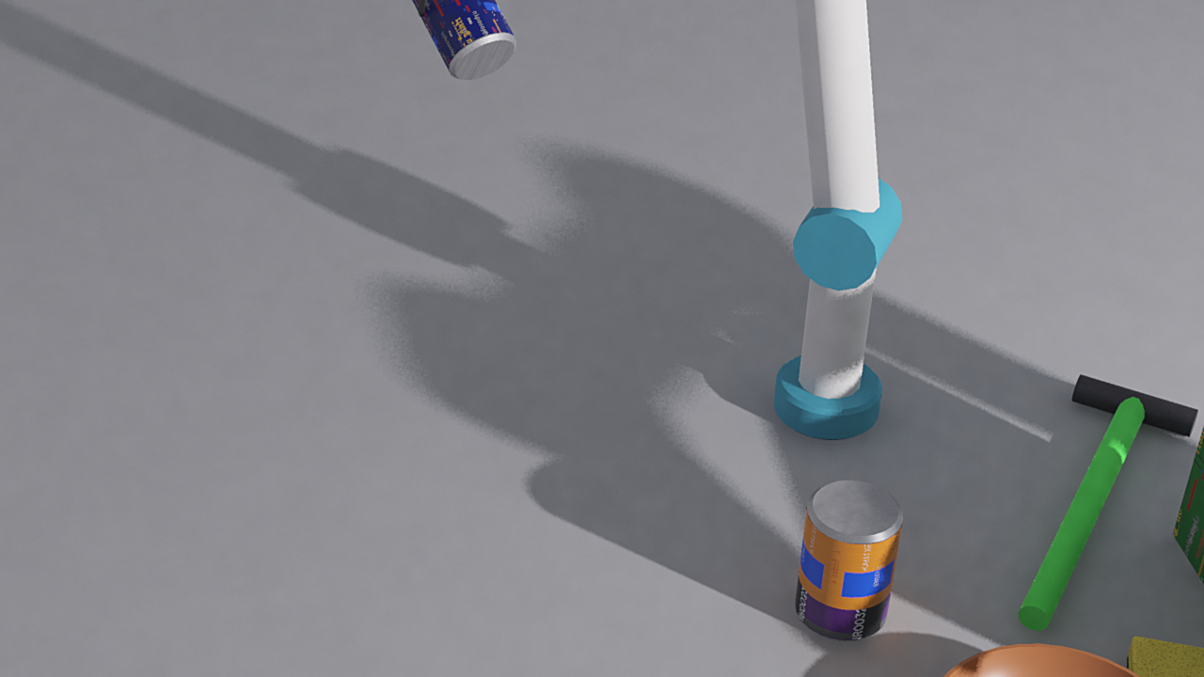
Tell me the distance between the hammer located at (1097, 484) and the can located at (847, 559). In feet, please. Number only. 1.0
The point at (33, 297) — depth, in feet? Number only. 5.7
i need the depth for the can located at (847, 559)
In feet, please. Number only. 4.3
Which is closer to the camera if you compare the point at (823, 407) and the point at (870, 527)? point at (870, 527)
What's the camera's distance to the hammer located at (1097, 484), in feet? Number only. 4.9
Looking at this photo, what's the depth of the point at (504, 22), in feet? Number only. 5.0
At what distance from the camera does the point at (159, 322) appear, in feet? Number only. 5.6
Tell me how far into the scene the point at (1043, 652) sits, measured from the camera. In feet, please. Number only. 4.2
